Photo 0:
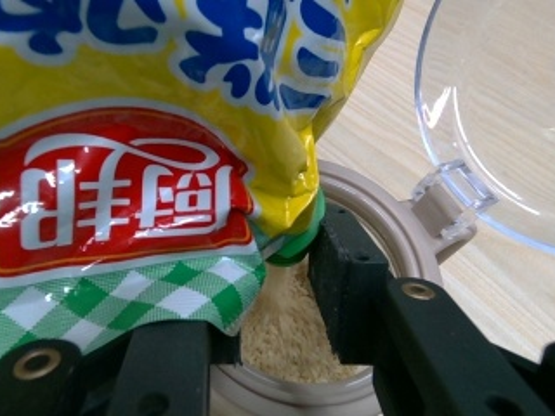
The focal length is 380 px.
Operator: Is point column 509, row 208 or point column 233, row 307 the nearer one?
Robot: point column 233, row 307
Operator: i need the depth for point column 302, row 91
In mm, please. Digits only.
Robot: 67
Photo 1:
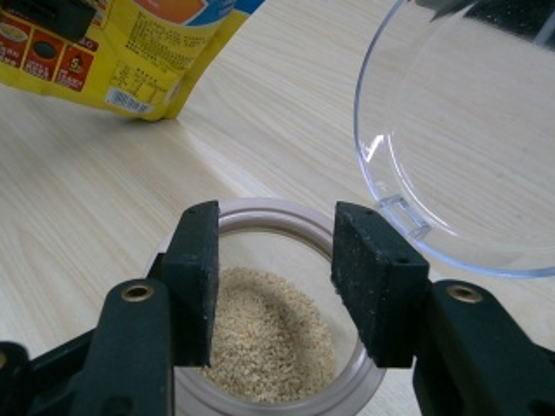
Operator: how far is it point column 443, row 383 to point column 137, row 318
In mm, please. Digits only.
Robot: 53
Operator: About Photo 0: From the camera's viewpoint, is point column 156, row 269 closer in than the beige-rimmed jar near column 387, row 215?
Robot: Yes
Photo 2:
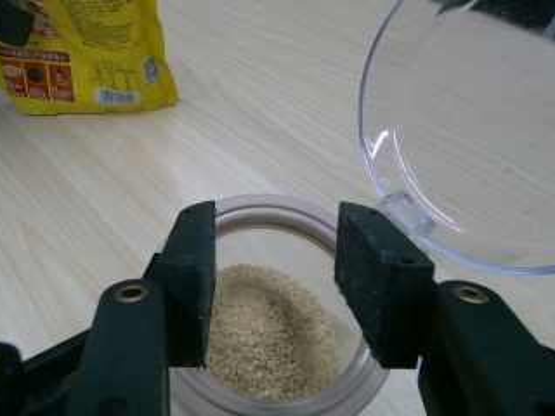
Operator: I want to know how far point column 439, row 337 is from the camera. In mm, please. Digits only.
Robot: 69
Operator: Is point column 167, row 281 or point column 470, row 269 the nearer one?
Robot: point column 167, row 281
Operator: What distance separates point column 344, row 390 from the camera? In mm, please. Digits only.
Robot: 85
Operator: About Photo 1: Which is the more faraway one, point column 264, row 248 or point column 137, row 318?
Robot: point column 264, row 248
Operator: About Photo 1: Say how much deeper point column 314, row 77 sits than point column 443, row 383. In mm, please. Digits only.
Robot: 292
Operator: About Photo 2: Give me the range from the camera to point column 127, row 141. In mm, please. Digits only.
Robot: 275
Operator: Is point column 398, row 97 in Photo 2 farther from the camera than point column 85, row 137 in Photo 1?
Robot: No
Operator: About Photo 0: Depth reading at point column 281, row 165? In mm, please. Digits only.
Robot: 69
